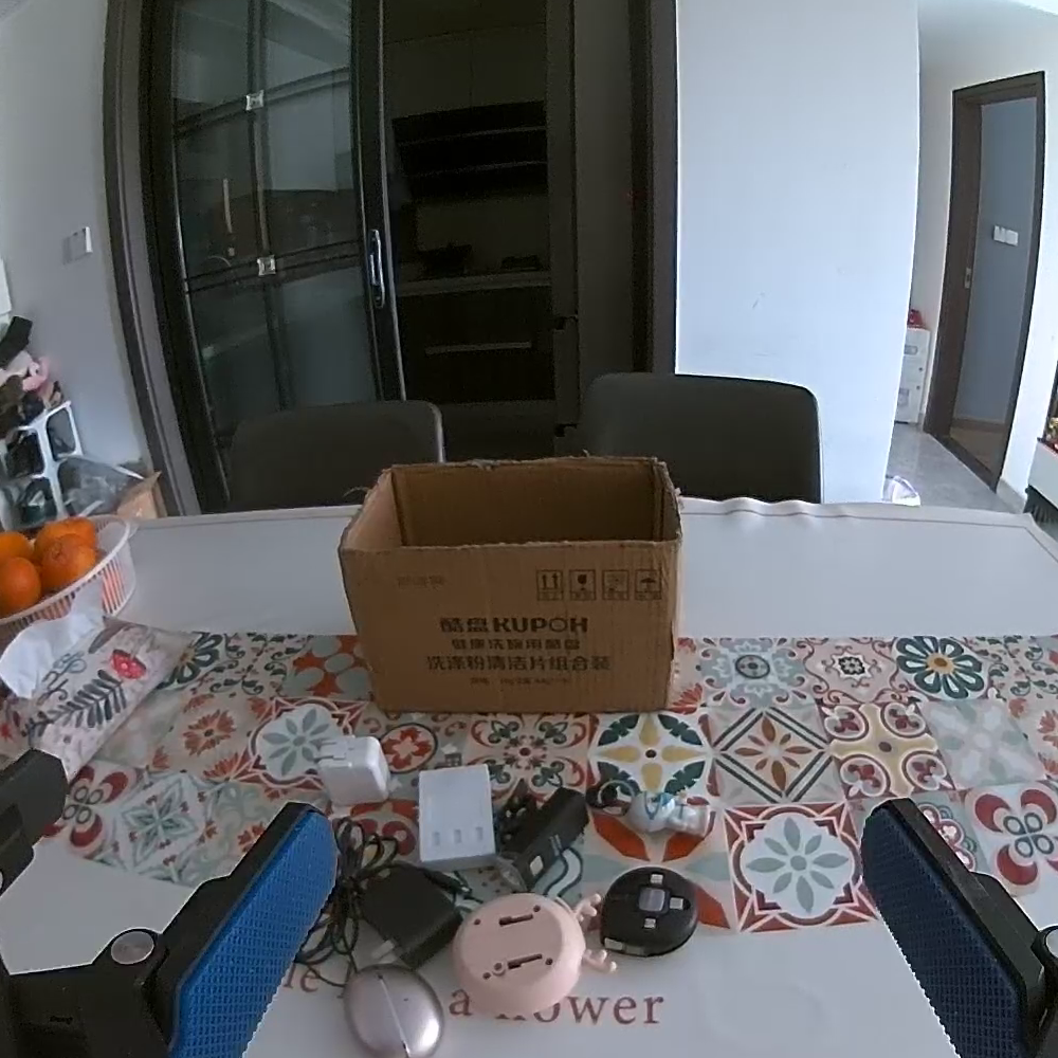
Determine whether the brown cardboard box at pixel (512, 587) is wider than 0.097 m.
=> Yep.
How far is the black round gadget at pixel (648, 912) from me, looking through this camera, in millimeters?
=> About 335 mm.
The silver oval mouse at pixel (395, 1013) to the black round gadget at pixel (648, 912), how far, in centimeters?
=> About 14.8 cm.
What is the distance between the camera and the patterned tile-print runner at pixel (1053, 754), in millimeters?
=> About 441 mm.
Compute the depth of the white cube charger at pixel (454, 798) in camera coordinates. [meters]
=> About 0.415 m.
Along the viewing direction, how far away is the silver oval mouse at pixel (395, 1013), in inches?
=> About 11.0 in.
